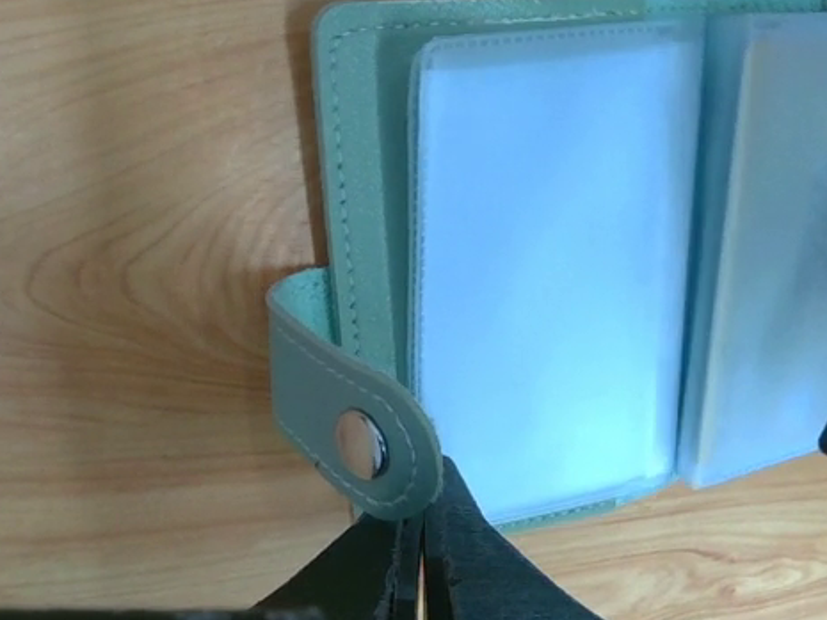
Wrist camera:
(1) Compute the distance between the fingertips and the card holder at (358,176). Use m.
Solution: 0.057 m
